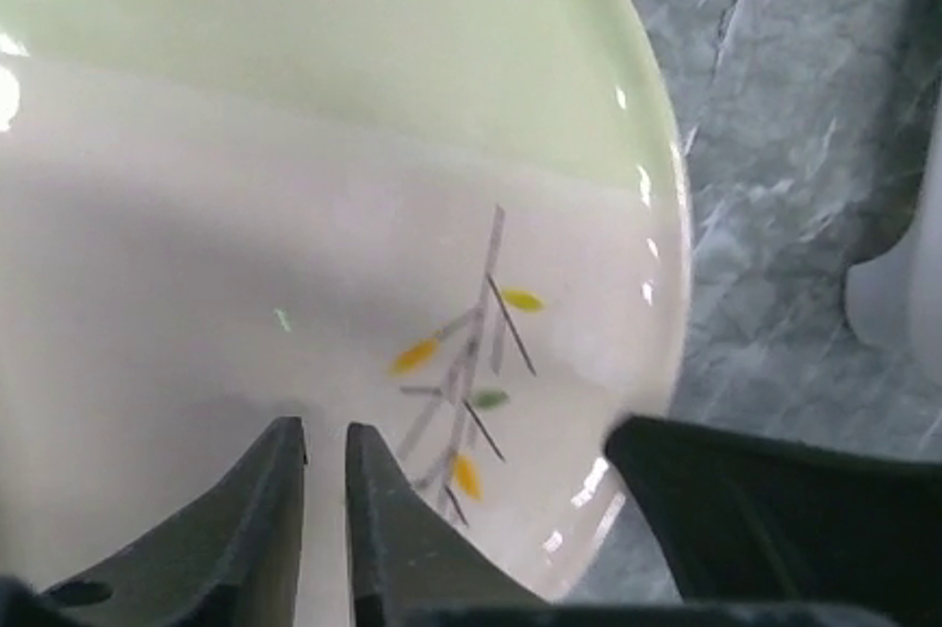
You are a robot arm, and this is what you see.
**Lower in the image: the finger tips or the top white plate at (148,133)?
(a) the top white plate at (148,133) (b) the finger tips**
b

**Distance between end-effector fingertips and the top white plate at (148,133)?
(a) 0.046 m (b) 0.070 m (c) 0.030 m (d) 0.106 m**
b

